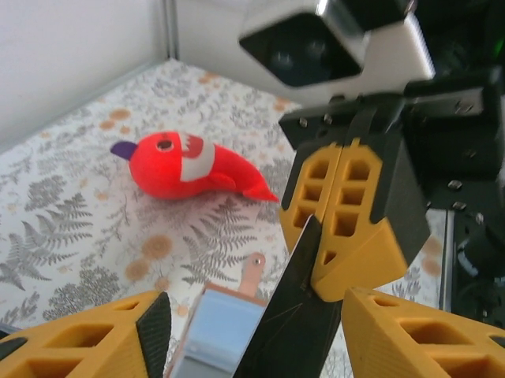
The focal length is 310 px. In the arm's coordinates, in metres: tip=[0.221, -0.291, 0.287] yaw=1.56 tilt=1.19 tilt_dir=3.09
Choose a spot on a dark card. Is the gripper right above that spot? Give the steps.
Dark card: pixel (296, 315)
Where the gripper would land: (250, 325)
Gap right in the picture ≈ 0.018 m
Gap up in the picture ≈ 0.006 m
Picture right, in the arm's axes = (cos(yaw), sin(yaw)) = (cos(1.56), sin(1.56)) = (0.011, 1.000)
Picture up, in the arm's axes = (-sin(yaw), cos(yaw)) = (-1.000, 0.011)
Move = gap right * picture right + gap up * picture up = 0.018 * (0.011, 1.000) + 0.006 * (-1.000, 0.011) = (-0.006, 0.018) m
New position = tip + move = (0.221, -0.291) + (-0.006, 0.018) = (0.215, -0.273) m
Length of the move = sqrt((-0.006)^2 + 0.018^2) = 0.019 m
Lined up (within 0.02 m)? 0.019 < 0.02, so yes
